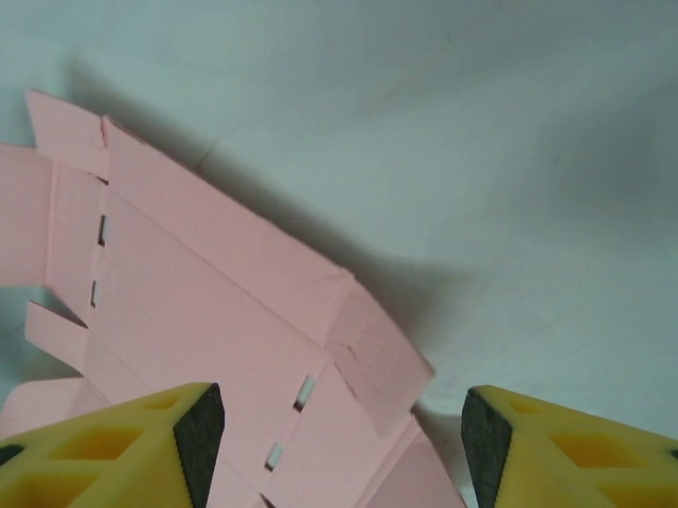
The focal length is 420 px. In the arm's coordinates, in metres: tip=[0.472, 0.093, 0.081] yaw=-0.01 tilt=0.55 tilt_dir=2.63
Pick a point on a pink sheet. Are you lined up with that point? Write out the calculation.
Pink sheet: at (212, 307)
Going straight down, the gripper lands at: (427, 315)
Offset right in the picture ~ -0.106 m
Offset up in the picture ~ -0.015 m
Picture right, in the arm's axes = (cos(yaw), sin(yaw)) = (cos(-0.01), sin(-0.01)) = (1.000, -0.010)
Picture up, in the arm's axes = (-sin(yaw), cos(yaw)) = (0.010, 1.000)
Move = offset right * picture right + offset up * picture up = -0.106 * (1.000, -0.010) + (-0.015) * (0.010, 1.000) = (-0.106, -0.014) m
New position = tip + move = (0.472, 0.093) + (-0.106, -0.014) = (0.366, 0.079) m
Length of the move = sqrt((-0.106)**2 + (-0.014)**2) = 0.107 m
Lined up (within 0.02 m)? 0.107 >= 0.02, so no
